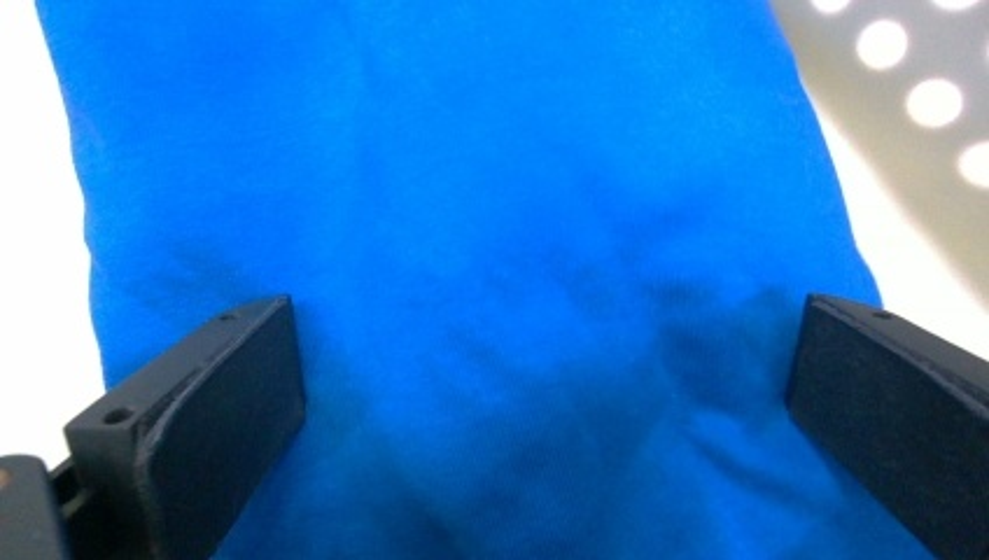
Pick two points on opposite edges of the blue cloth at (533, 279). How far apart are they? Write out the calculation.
True size ≈ 12.8 cm
Edge pixels: (92, 279), (868, 279)
Size in pixels = 868 - 92 = 776 px
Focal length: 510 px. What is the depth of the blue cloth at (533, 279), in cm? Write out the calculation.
Depth = focal length * true size / size in pixels = 510 * 12.8 / 776 = 8.4 cm
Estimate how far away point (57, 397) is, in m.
0.10
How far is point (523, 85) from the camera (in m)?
0.08
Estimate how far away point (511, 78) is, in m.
0.08
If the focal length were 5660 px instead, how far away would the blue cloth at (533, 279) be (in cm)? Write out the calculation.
Depth = focal length * true size / size in pixels = 5660 * 12.8 / 776 = 93.4 cm
